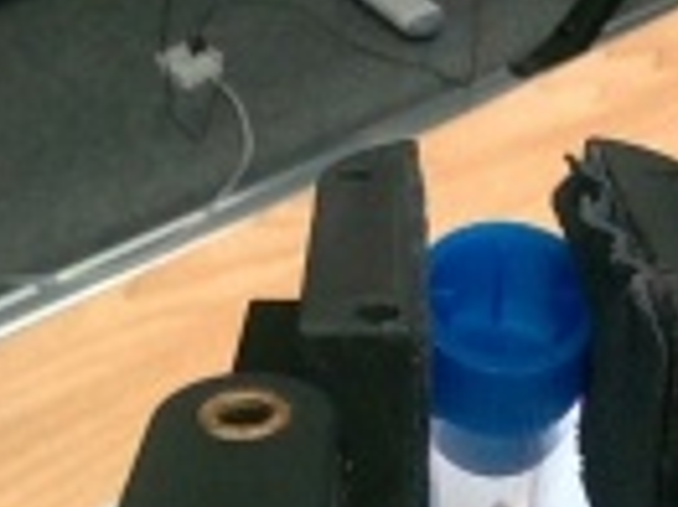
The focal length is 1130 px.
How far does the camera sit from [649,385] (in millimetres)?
78

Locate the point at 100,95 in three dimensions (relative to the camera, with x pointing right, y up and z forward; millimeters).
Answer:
(-323, 216, 1545)

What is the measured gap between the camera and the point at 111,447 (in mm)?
345

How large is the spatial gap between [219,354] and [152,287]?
0.043 metres

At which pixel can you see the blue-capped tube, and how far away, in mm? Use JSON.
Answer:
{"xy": [489, 488], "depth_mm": 98}

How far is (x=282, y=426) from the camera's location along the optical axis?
70 mm

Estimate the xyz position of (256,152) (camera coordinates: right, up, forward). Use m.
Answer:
(-0.103, 0.129, 1.428)

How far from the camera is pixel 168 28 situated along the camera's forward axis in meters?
1.663

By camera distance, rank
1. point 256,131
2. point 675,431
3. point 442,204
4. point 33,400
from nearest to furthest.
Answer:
point 675,431 → point 33,400 → point 442,204 → point 256,131

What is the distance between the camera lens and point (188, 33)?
64.95 inches

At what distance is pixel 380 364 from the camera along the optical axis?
7.7 centimetres

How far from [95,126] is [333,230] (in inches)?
56.87

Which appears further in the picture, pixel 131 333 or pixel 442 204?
pixel 442 204

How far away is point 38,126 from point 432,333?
1477 millimetres

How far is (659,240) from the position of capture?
8.4 centimetres

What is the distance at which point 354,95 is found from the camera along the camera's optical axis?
4.929ft

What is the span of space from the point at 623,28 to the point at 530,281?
1.531m
